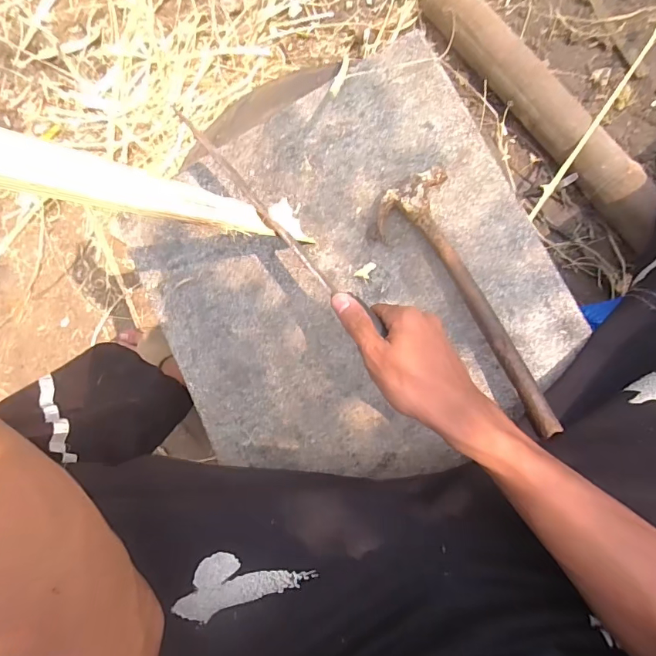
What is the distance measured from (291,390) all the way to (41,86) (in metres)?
0.89

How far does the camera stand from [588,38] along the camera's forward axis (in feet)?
2.43

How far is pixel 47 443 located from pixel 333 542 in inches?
11.98

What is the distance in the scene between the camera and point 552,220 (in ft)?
2.41

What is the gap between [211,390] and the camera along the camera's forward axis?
547mm

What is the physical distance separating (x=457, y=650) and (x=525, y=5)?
94.4 centimetres

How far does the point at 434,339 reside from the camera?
35.6cm

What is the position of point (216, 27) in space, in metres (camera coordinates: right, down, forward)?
(-0.213, -0.573, 0.841)

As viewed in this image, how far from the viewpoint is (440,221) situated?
1.648 ft

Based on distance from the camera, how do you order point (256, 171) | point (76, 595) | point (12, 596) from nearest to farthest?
point (12, 596) → point (76, 595) → point (256, 171)

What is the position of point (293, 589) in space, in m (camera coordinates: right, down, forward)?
(-0.028, 0.212, 0.358)

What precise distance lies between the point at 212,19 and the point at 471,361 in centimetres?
81.6

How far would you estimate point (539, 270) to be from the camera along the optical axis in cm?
48.0

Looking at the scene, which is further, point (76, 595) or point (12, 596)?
point (76, 595)

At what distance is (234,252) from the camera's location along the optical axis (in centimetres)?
54.9

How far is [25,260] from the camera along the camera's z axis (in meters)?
0.91

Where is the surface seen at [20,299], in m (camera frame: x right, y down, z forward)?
(-0.639, -0.060, 0.916)

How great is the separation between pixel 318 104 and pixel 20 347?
2.604 ft

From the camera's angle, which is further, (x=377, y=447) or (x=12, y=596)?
(x=377, y=447)

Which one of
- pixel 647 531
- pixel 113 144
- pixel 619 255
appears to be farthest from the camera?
pixel 113 144

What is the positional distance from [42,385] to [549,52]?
93.2 cm

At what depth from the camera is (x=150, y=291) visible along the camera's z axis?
0.57 m

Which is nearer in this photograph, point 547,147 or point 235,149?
point 235,149
